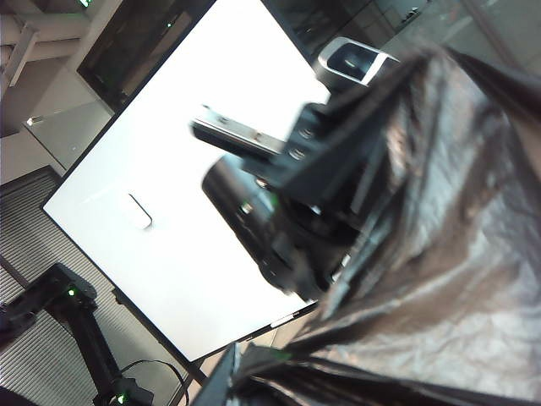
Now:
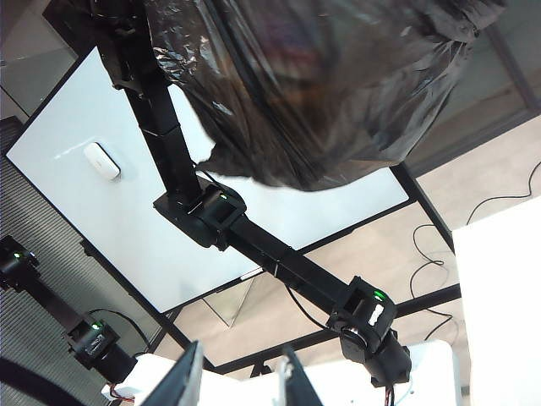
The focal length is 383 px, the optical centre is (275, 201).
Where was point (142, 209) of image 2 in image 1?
[173, 257]
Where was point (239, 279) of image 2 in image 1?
[269, 326]
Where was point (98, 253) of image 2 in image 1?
[129, 301]
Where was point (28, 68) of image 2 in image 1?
[62, 120]
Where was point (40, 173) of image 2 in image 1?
[75, 224]
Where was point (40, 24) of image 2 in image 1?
[74, 78]
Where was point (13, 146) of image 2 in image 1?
[50, 199]
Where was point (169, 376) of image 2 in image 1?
on the gripper
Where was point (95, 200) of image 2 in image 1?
[126, 248]
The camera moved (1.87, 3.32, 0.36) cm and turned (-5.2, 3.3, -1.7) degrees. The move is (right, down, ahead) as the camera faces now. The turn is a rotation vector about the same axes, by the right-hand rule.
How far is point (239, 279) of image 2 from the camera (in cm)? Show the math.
Same point in image 1: (269, 326)
Lens distortion: small
Corrected for the turn = (269, 326) rotated by (5.2, -3.3, 1.7) degrees = (244, 288)
Shift in y = 288 - 279 = 9 px, too small to triangulate
Estimated depth ≈ 134.0 cm
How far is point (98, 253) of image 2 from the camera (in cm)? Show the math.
Same point in image 1: (129, 301)
Lens distortion: small
Corrected for the turn = (129, 301) rotated by (5.2, -3.3, 1.7) degrees = (104, 262)
Shift in y = 262 - 253 = 9 px, too small to triangulate
Estimated depth ≈ 147.6 cm
